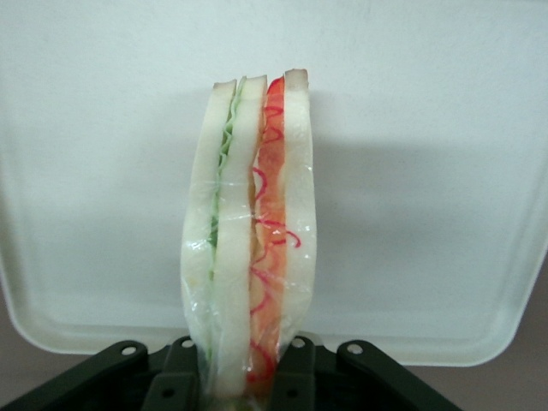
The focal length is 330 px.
Along the camera's viewing axis, the tray at (428, 171) is 22.0 cm out.
From the camera's viewpoint, the closer of the sandwich at (250, 248) and the surface at (86, 274) is the sandwich at (250, 248).
The distance separating the sandwich at (250, 248) and the tray at (428, 171) is roughly 15.7 cm.
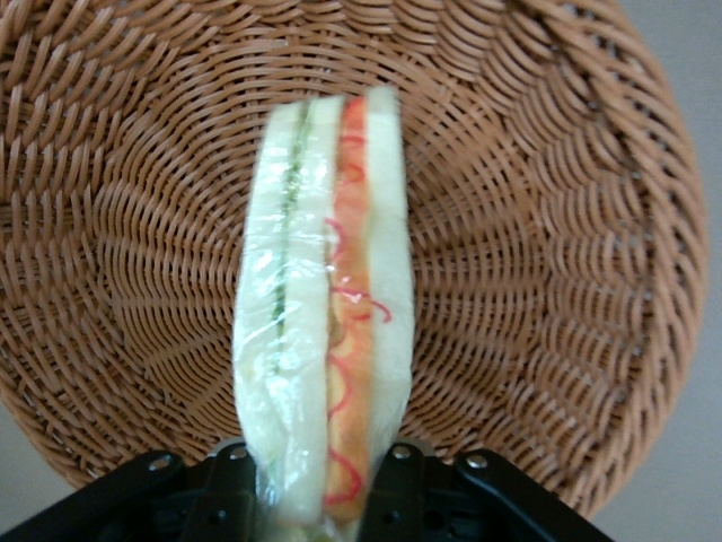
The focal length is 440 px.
Along the camera's viewing axis, the basket at (542, 226) is 18.4 cm out.
From the camera's viewpoint, the closer of the surface at (466, 192) and the surface at (345, 337) is the surface at (345, 337).
The distance separating the surface at (466, 480) and the basket at (542, 226) is roughly 11.6 cm.
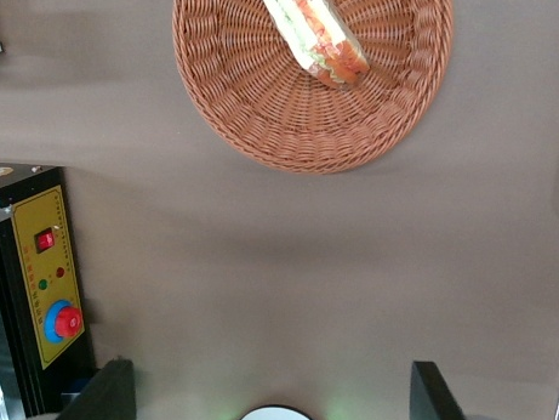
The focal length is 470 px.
Along the camera's viewing axis, the basket at (283, 126) is 56.5 cm out.
From the camera's viewpoint, the closer of the yellow panel at (40, 283) and the surface at (375, 114) is the surface at (375, 114).
The distance separating the basket at (283, 126) and the yellow panel at (40, 283) is roughly 37.1 cm.
